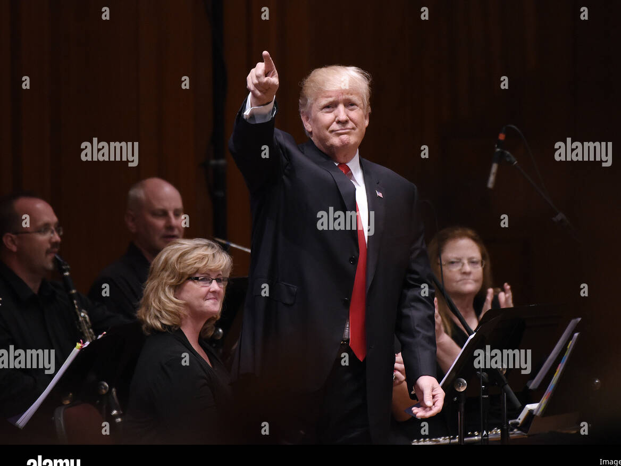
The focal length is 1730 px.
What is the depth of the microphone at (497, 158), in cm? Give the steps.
Opposite edges: (504, 127), (490, 189)
Real size across the view ≈ 29.2 cm
Size in pixels = √((504 − 490)² + (189 − 127)²) = 64 px
Depth = focal length × real size ÷ size in pixels = 1730 × 29.2 ÷ 64 = 789.3 cm
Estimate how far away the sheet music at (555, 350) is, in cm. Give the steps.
Opposite edges: (580, 317), (530, 390)
Real size across the view ≈ 32.2 cm
Size in pixels = √((580 − 530)² + (390 − 317)²) = 88 px
Depth = focal length × real size ÷ size in pixels = 1730 × 32.2 ÷ 88 = 633.0 cm
